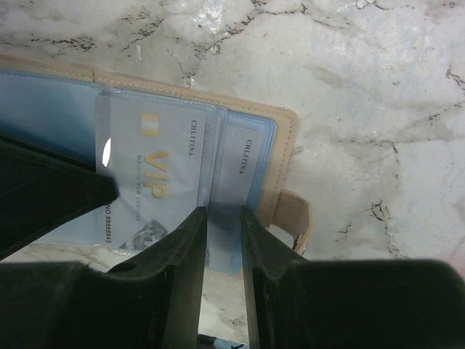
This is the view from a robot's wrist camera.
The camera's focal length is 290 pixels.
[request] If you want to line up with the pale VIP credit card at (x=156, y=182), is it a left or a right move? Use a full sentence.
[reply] In this image, the pale VIP credit card at (x=156, y=182) sits on the gripper's left.
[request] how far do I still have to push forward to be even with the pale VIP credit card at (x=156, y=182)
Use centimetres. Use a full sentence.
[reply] The approach-axis offset between the TCP and the pale VIP credit card at (x=156, y=182) is 1.3 cm.
